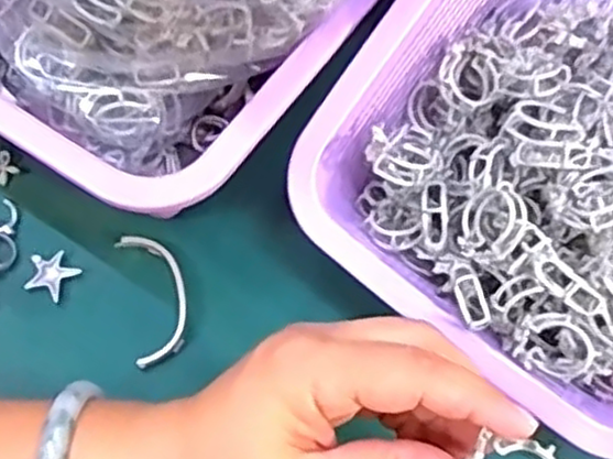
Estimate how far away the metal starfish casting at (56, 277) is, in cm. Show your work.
Opposite edges: (33, 255), (79, 276)
Actual span ~ 2.4 cm
Span in the image = sqrt((79 - 33)**2 + (276 - 255)**2) = 51 px
Focal length ~ 800 px
Distance from the camera = focal length * actual span / span in the image = 800 * 2.4 / 51 = 37.6 cm
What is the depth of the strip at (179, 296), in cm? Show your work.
Opposite edges: (132, 235), (154, 367)
Actual span ~ 6.3 cm
Span in the image = sqrt((154 - 132)**2 + (367 - 235)**2) = 134 px
Distance from the camera = focal length * actual span / span in the image = 800 * 6.3 / 134 = 37.6 cm
